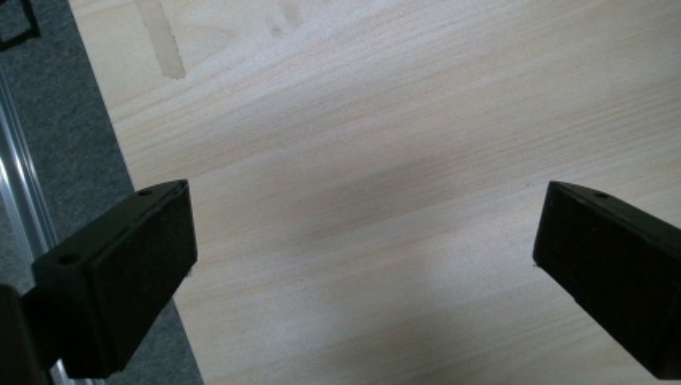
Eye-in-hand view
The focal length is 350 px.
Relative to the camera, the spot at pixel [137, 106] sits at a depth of 14.0 cm.
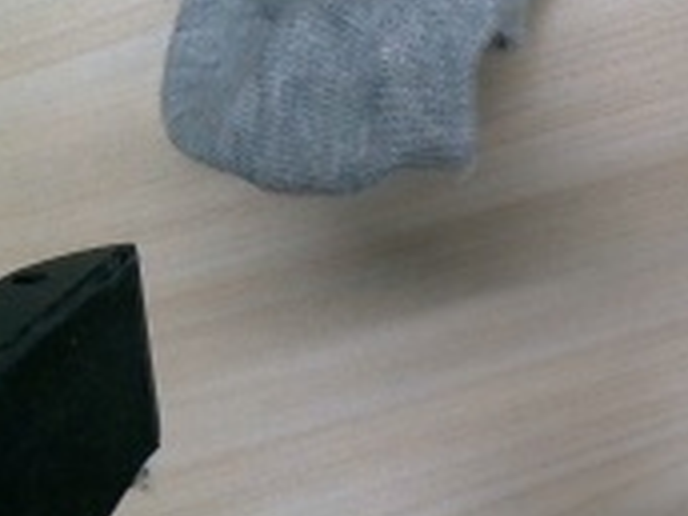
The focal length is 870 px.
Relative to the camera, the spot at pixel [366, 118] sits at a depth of 12.1 cm.
